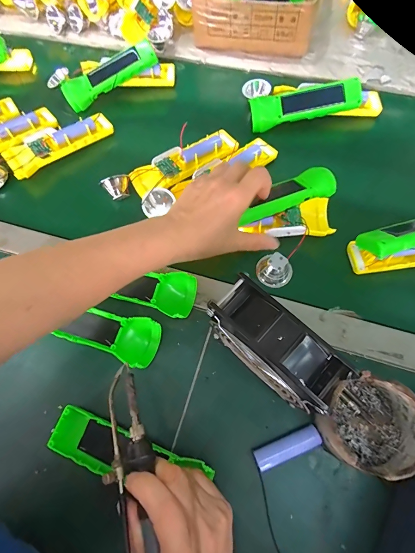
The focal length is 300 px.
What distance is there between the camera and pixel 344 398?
30.1 cm

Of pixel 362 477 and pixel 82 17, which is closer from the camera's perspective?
pixel 362 477

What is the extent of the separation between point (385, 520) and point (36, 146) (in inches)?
24.10

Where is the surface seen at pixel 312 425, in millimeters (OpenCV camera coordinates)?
(104, 147, 297)

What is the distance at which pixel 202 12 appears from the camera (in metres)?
0.50

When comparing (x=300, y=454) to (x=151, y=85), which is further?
(x=151, y=85)

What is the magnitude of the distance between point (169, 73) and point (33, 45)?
38.8cm

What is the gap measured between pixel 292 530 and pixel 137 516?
0.485ft

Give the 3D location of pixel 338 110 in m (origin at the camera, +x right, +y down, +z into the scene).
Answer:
(0.196, -0.249, 0.451)

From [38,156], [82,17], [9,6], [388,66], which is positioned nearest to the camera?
[38,156]

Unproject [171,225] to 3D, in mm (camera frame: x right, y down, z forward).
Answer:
(-35, -49, 291)

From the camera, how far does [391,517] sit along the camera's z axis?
26.6 centimetres

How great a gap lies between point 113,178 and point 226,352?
10.69 inches

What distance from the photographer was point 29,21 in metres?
0.63

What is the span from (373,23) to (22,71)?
0.65m

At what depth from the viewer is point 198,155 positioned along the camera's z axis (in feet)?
1.41

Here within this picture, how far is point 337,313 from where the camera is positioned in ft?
1.14

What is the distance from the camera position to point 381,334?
13.26 inches

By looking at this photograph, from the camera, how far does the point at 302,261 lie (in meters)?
0.52

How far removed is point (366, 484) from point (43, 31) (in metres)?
0.90

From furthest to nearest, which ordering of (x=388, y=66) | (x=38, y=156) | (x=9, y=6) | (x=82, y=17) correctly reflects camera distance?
(x=9, y=6), (x=82, y=17), (x=388, y=66), (x=38, y=156)

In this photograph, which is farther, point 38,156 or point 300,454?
point 38,156

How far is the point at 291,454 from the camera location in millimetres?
287
